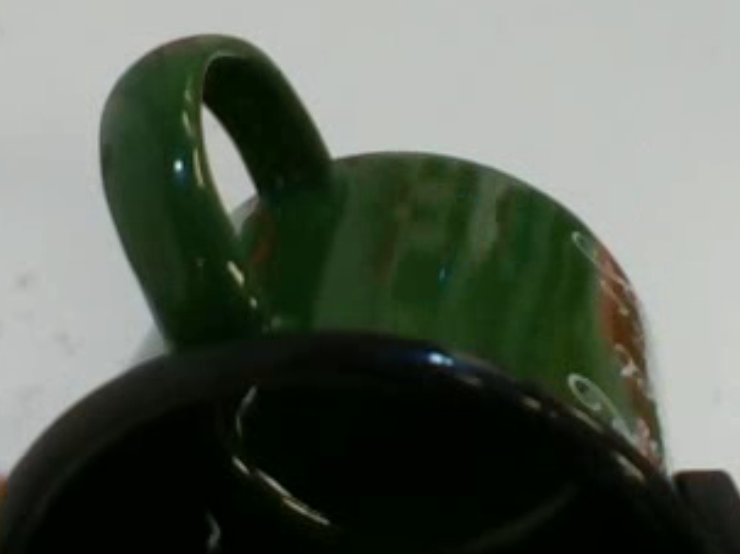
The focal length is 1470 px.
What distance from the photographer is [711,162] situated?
0.60m

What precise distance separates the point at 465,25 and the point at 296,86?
0.268ft

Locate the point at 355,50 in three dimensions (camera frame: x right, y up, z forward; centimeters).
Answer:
(-0.6, 9.9, 64.4)

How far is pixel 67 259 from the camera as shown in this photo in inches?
22.67

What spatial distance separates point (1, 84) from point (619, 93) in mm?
262

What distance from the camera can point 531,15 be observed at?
65.5 centimetres

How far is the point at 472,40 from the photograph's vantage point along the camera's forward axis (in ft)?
2.12

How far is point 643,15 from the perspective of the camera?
0.65 meters

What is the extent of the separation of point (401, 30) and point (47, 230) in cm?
18.0

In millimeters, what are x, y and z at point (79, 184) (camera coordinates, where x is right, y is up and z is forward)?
(-117, 37, 599)

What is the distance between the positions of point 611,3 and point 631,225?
12.8 cm

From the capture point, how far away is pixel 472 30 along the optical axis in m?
0.65

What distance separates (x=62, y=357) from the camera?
54.7 cm

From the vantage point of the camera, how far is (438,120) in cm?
61.7

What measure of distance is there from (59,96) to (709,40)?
11.04 inches

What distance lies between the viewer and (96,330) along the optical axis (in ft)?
1.82

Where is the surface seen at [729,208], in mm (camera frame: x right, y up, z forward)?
(143, 27, 585)
